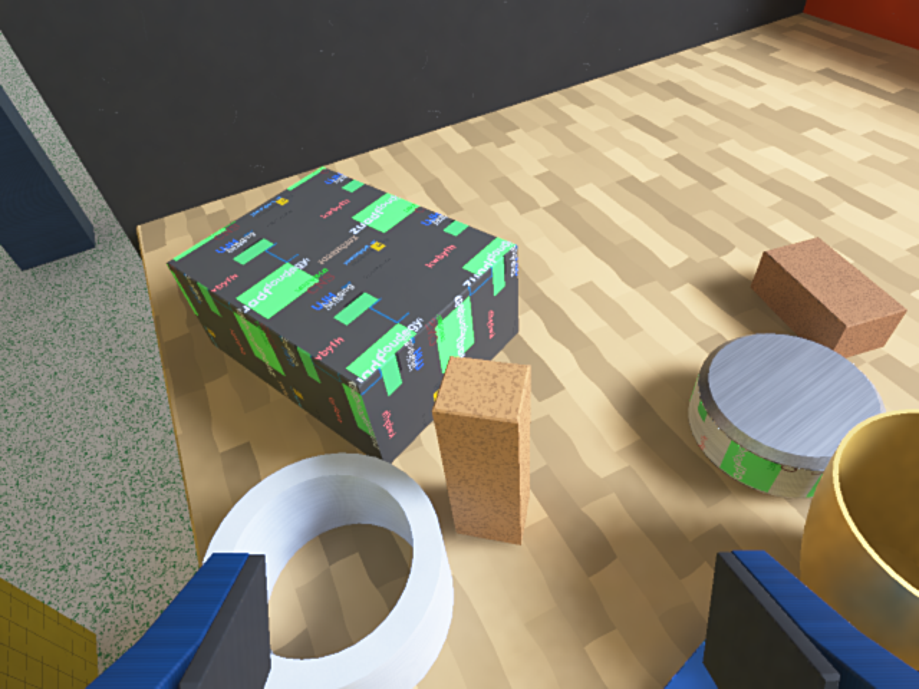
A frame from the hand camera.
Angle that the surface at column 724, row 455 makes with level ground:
90°
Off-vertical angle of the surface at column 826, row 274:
90°
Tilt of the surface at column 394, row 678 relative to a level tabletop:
90°
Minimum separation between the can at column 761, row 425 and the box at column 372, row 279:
4.4 inches
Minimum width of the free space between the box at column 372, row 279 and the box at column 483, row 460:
1.7 inches
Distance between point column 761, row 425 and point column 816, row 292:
4.4 inches
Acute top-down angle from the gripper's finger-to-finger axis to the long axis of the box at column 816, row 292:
75°
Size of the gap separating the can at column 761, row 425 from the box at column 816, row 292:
0.8 inches
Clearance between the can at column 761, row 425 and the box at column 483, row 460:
3.6 inches
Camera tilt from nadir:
43°
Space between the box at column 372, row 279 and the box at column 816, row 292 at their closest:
6.2 inches
